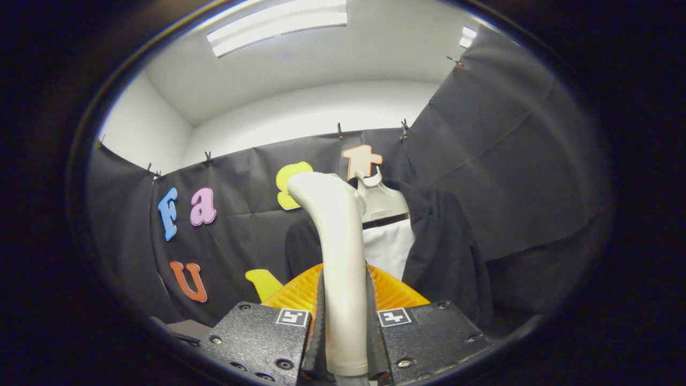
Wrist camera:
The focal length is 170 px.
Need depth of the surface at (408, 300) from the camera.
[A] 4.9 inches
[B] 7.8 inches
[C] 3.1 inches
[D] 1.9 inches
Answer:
[C]
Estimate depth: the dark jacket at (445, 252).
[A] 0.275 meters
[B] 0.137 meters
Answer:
[A]
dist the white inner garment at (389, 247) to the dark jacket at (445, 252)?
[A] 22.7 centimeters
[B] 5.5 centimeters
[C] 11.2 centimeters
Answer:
[C]
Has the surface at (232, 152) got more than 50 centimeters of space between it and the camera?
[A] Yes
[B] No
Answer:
[A]
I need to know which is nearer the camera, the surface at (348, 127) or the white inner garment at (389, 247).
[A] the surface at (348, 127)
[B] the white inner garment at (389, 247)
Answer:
[B]
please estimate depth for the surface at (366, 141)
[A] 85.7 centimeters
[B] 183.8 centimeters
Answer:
[A]
